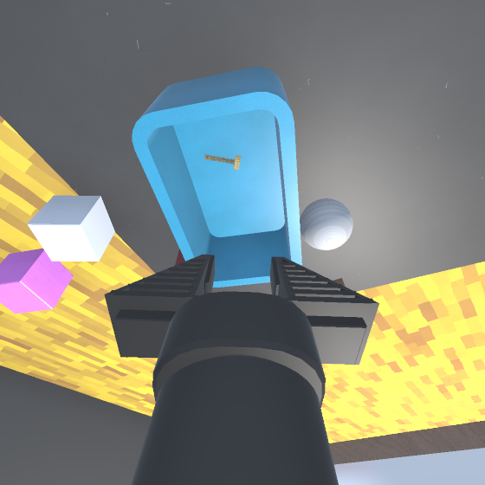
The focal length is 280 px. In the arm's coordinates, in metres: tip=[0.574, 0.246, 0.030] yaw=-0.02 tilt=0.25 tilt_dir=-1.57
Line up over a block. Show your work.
Block: at (73, 228)
Going straight down, the gripper lands at: (244, 198)
Gap right in the picture ≈ -0.121 m
Gap up in the picture ≈ -0.005 m
Picture right, in the arm's axes = (cos(yaw), sin(yaw)) = (cos(-0.02), sin(-0.02)) = (1.000, -0.020)
Picture up, in the arm's axes = (-sin(yaw), cos(yaw)) = (0.020, 1.000)
Move = gap right · picture right + gap up · picture up = -0.121 · (1.000, -0.020) + (-0.005) · (0.020, 1.000) = (-0.121, -0.003) m
Goal = tip + move = (0.574, 0.246) + (-0.121, -0.003) = (0.453, 0.243) m
Length of the move = √((-0.121)² + (-0.003)²) = 0.121 m
Lined up before the move (within 0.02 m)? 0.121 ≥ 0.02, so no
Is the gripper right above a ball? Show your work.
Ball: at (326, 224)
Going straight down, the gripper lands at: (244, 198)
Gap right in the picture ≈ 0.058 m
Gap up in the picture ≈ 0.001 m
Picture right, in the arm's axes = (cos(yaw), sin(yaw)) = (cos(-0.02), sin(-0.02)) = (1.000, -0.020)
Picture up, in the arm's axes = (-sin(yaw), cos(yaw)) = (0.020, 1.000)
Move = gap right · picture right + gap up · picture up = 0.058 · (1.000, -0.020) + 0.001 · (0.020, 1.000) = (0.058, 0.000) m
Goal = tip + move = (0.574, 0.246) + (0.058, 0.000) = (0.632, 0.246) m
Length of the move = √(0.058² + 0.000²) = 0.058 m
Lined up (within 0.02 m)? 0.058 ≥ 0.02, so no
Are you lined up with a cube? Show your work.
Cube: at (31, 281)
Going straight down, the gripper lands at: (244, 198)
Gap right in the picture ≈ -0.184 m
Gap up in the picture ≈ -0.071 m
Picture right, in the arm's axes = (cos(yaw), sin(yaw)) = (cos(-0.02), sin(-0.02)) = (1.000, -0.020)
Picture up, in the arm's axes = (-sin(yaw), cos(yaw)) = (0.020, 1.000)
Move = gap right · picture right + gap up · picture up = -0.184 · (1.000, -0.020) + (-0.071) · (0.020, 1.000) = (-0.185, -0.067) m
Goal = tip + move = (0.574, 0.246) + (-0.185, -0.067) = (0.389, 0.179) m
Length of the move = √((-0.185)² + (-0.067)²) = 0.197 m
Lined up (within 0.02 m)? 0.197 ≥ 0.02, so no
